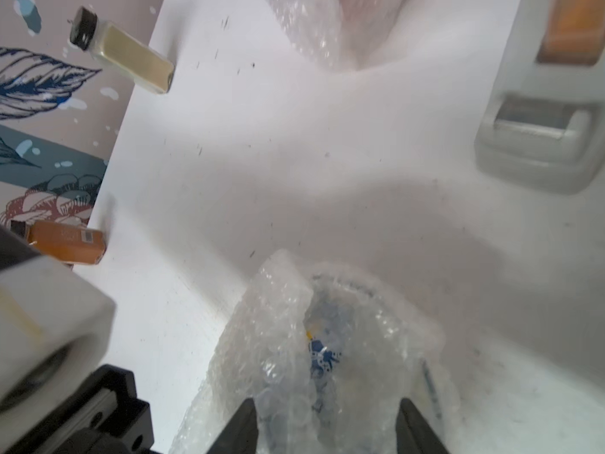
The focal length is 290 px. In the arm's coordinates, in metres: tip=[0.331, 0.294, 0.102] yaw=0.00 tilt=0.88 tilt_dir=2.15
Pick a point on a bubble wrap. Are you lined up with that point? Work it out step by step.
Bubble wrap: pixel (335, 26)
Spot straight below the gripper: (412, 376)
Offset right in the picture ≈ -0.009 m
Offset up in the picture ≈ 0.173 m
Picture right, in the arm's axes = (cos(yaw), sin(yaw)) = (cos(0.00), sin(0.00)) = (1.000, 0.000)
Picture up, in the arm's axes = (-sin(yaw), cos(yaw)) = (0.000, 1.000)
Move = offset right × picture right + offset up × picture up = -0.009 × (1.000, 0.000) + 0.173 × (0.000, 1.000) = (-0.009, 0.173) m
Target = tip + move = (0.331, 0.294) + (-0.009, 0.173) = (0.322, 0.467) m
Distance to move = √((-0.009)² + 0.173²) = 0.173 m
Lined up (within 0.02 m)? 0.173 ≥ 0.02, so no
